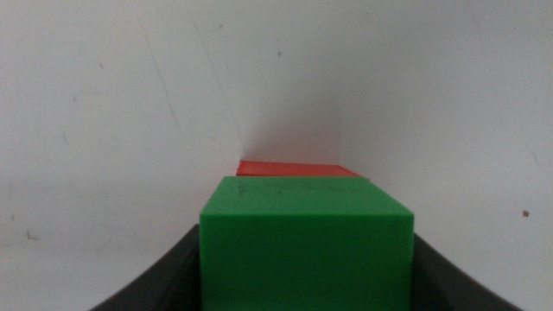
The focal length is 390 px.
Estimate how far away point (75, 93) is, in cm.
17.4
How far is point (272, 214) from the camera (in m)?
0.095
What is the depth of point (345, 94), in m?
0.183
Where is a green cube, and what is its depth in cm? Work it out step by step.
Pixel: (306, 237)
Opposite edges: (200, 244), (412, 244)
Apparent size = 412 − 200 = 212 px
Real size ≈ 5.3 cm
Distance = focal length × real size ÷ apparent size = 390 × 5.3 ÷ 212 = 9.8 cm
